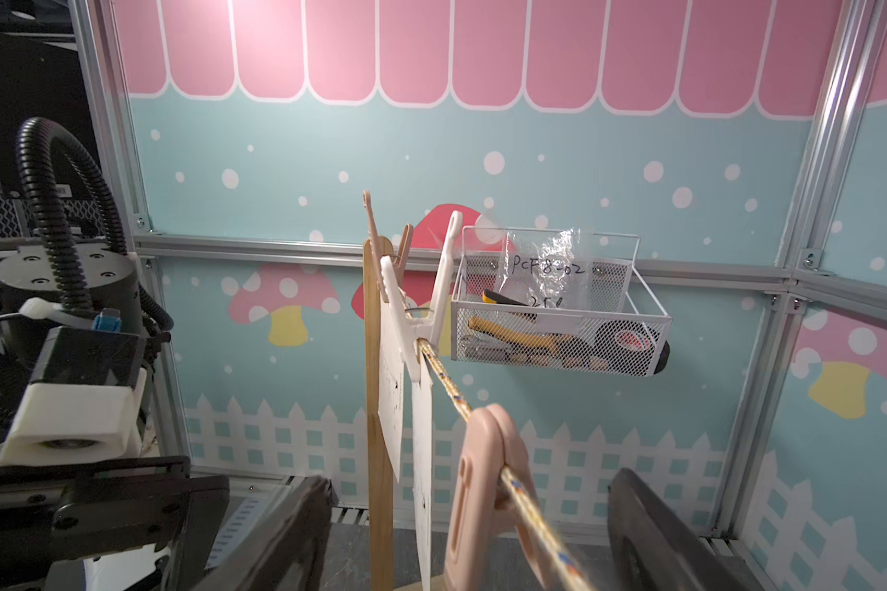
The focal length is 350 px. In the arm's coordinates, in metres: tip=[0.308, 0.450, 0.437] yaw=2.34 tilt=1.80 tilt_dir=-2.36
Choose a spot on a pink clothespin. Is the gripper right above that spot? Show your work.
Pink clothespin: at (484, 516)
Where the gripper would land: (466, 503)
Gap right in the image ~ 0.004 m
Gap up in the image ~ -0.007 m
Image right, in the arm's axes = (cos(yaw), sin(yaw)) = (cos(2.34), sin(2.34)) = (-0.696, 0.718)
Image up, in the arm's axes = (-sin(yaw), cos(yaw)) = (-0.718, -0.696)
Move = gap right * image right + gap up * image up = 0.004 * (-0.696, 0.718) + (-0.007) * (-0.718, -0.696) = (0.002, 0.008) m
New position = tip + move = (0.308, 0.450) + (0.002, 0.008) = (0.310, 0.458) m
Length of the move = sqrt(0.002**2 + 0.008**2) = 0.008 m
Lined up (within 0.02 m)? 0.008 < 0.02, so yes
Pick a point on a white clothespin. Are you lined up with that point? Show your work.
White clothespin: at (414, 329)
Where the gripper would land: (466, 503)
Gap right in the image ~ -0.026 m
Gap up in the image ~ 0.079 m
Image right, in the arm's axes = (cos(yaw), sin(yaw)) = (cos(2.34), sin(2.34)) = (-0.696, 0.718)
Image up, in the arm's axes = (-sin(yaw), cos(yaw)) = (-0.718, -0.696)
Move = gap right * image right + gap up * image up = -0.026 * (-0.696, 0.718) + 0.079 * (-0.718, -0.696) = (-0.039, -0.074) m
New position = tip + move = (0.308, 0.450) + (-0.039, -0.074) = (0.269, 0.376) m
Length of the move = sqrt((-0.039)**2 + (-0.074)**2) = 0.084 m
Lined up (within 0.02 m)? 0.084 >= 0.02, so no
